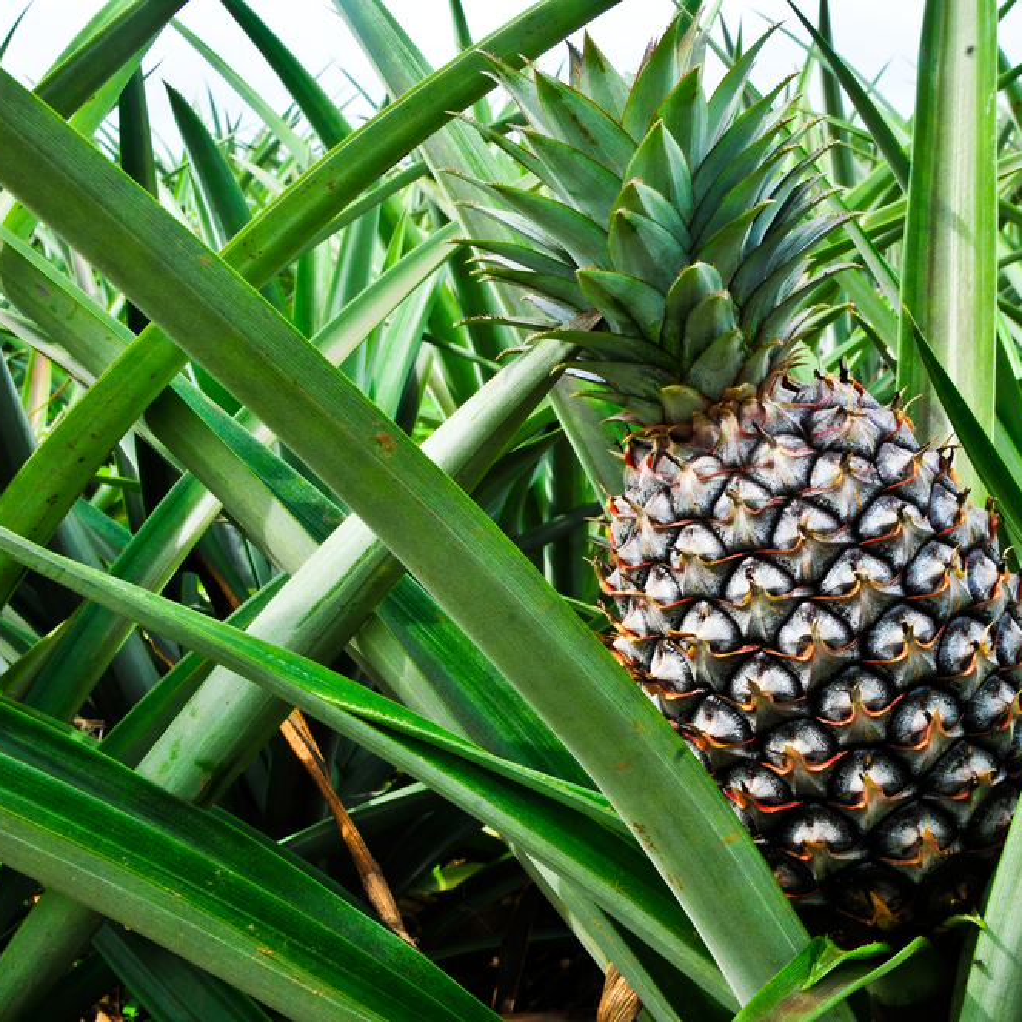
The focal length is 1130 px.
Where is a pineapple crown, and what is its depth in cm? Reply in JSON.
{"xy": [661, 225], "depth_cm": 35.4}
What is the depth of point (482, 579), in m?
0.235
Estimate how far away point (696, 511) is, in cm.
35.3
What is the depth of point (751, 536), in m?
0.343
